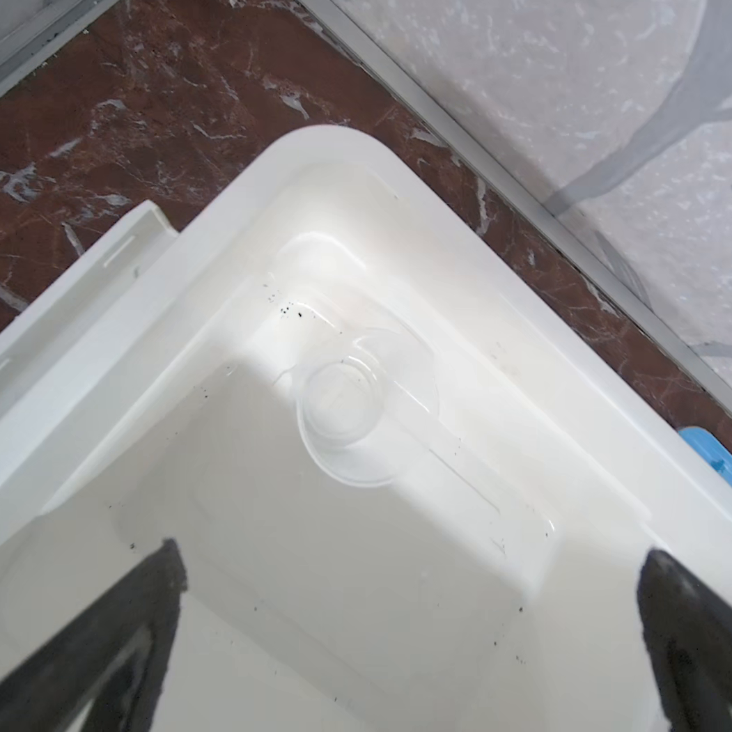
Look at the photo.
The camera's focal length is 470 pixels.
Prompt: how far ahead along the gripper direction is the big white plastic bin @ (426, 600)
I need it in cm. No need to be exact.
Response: 15 cm

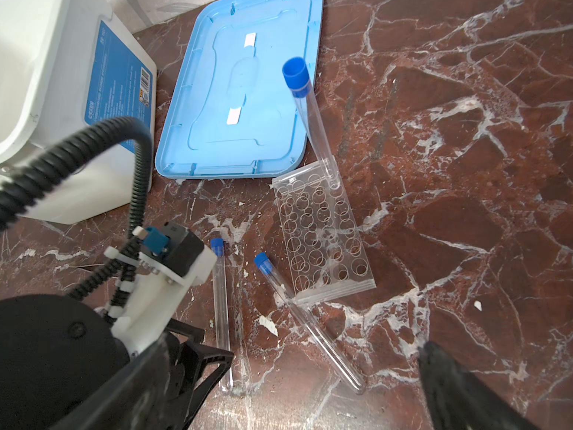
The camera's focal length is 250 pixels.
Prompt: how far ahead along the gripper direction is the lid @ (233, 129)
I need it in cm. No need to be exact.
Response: 32 cm

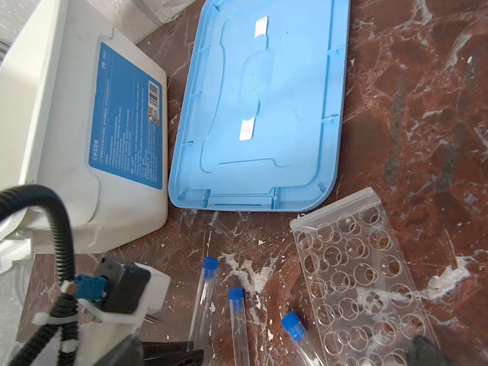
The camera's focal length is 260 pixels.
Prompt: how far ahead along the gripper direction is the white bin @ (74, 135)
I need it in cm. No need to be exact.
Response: 23 cm

